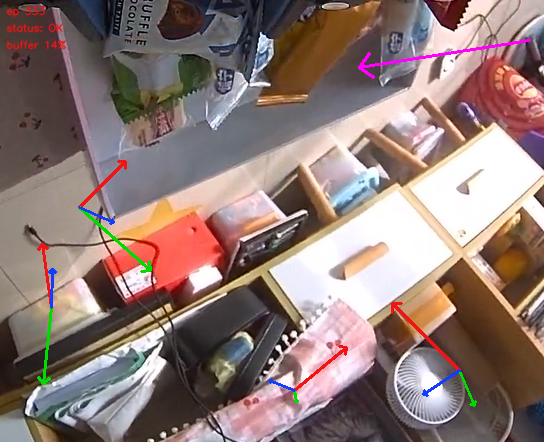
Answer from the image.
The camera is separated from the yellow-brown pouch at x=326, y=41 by 27.6 cm.
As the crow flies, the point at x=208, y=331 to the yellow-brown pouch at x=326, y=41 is 72.9 cm.
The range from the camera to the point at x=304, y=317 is 96.7 cm.
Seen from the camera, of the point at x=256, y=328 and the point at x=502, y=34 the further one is the point at x=502, y=34.
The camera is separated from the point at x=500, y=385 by 110.1 cm.
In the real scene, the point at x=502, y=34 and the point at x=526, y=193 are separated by 54.3 cm, point to point.
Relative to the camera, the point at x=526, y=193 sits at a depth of 115.6 cm.
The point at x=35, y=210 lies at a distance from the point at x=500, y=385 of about 108.4 cm.
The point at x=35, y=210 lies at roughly 77.2 cm from the camera.
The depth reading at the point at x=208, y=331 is 92.1 cm.
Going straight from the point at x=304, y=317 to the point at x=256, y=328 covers 9.4 cm.
